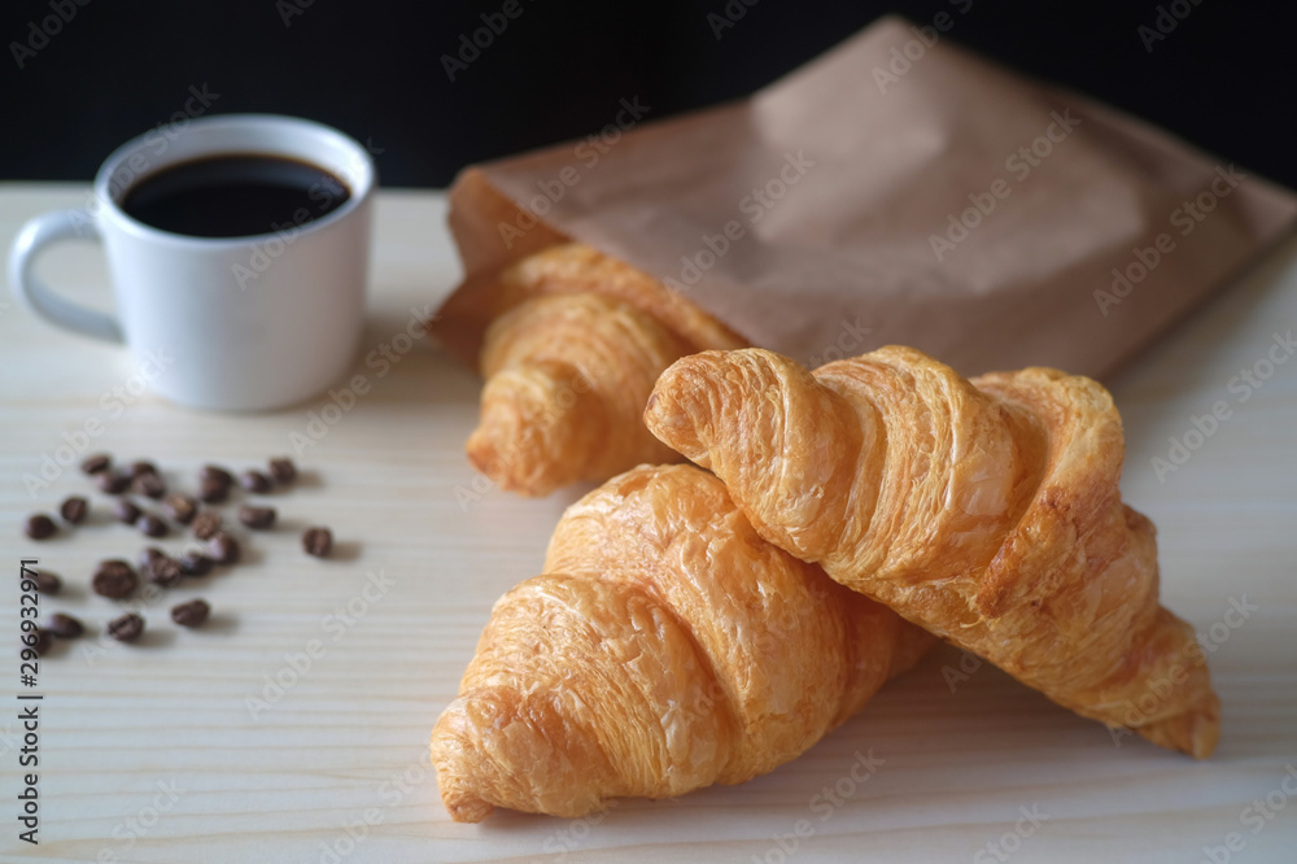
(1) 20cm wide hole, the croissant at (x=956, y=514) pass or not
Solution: yes
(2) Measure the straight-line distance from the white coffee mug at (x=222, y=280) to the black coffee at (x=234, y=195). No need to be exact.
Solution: about 4cm
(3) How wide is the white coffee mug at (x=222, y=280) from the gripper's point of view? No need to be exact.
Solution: about 11cm
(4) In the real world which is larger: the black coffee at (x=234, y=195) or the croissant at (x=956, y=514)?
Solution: the croissant
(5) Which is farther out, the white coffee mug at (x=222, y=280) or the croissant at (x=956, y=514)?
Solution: the white coffee mug
